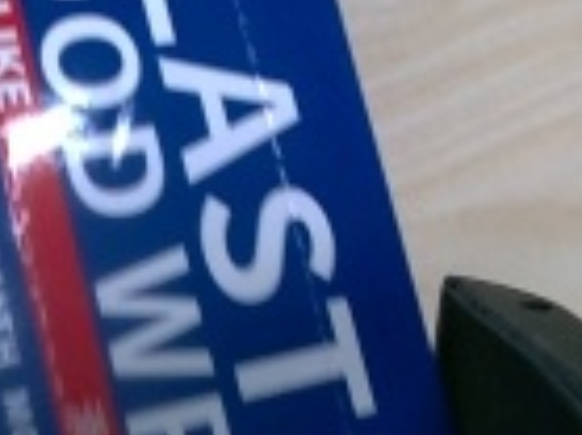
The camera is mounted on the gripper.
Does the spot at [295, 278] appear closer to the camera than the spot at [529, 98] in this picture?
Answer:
yep
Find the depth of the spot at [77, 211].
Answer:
0.084 m
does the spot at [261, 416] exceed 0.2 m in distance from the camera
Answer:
nope
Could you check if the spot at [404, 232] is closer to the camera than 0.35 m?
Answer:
yep
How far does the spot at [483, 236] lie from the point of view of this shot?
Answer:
0.167 m
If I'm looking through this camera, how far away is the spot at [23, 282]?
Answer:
0.081 m
